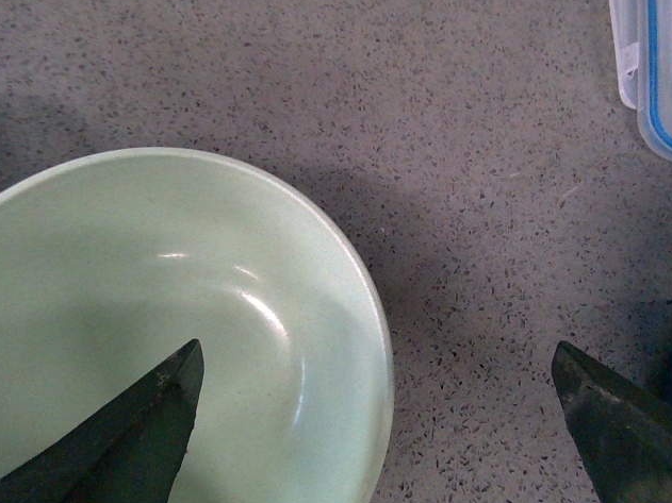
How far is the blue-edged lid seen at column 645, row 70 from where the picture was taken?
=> 8.7 in
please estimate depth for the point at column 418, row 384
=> 6.8 in
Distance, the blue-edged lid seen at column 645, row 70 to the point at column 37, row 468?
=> 11.5 in
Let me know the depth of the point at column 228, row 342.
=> 6.6 in
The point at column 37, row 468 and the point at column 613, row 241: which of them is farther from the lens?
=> the point at column 613, row 241
